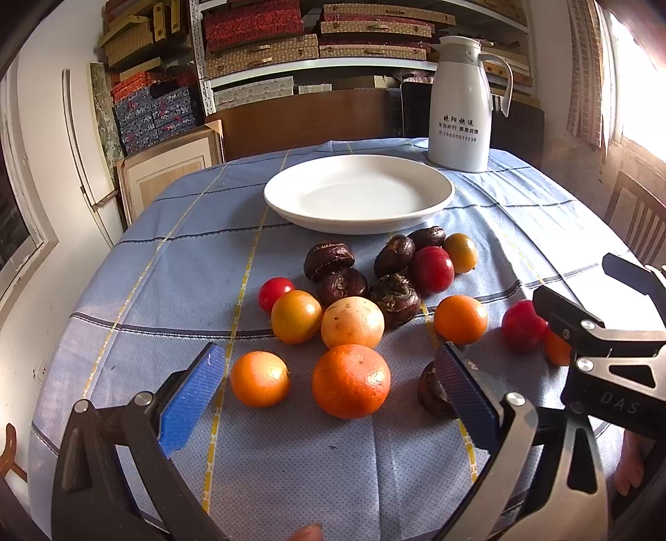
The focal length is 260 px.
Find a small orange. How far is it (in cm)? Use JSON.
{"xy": [260, 377], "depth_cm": 13.4}
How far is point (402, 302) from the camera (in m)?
0.180
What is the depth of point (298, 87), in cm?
99.8
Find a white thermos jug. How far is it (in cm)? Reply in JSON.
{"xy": [460, 106], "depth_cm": 36.6}
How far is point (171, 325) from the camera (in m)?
0.206
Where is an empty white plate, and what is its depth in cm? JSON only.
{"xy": [357, 191], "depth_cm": 36.7}
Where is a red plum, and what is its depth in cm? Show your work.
Pixel: (431, 269)
Endpoints: (420, 248), (442, 292)
Apparent span = √((442 - 420)² + (292 - 248)²) = 49 px
Physical span ≈ 4.0 cm
Distance = focal length × physical span / apparent span = 260 × 4.0 / 49 = 21.2 cm
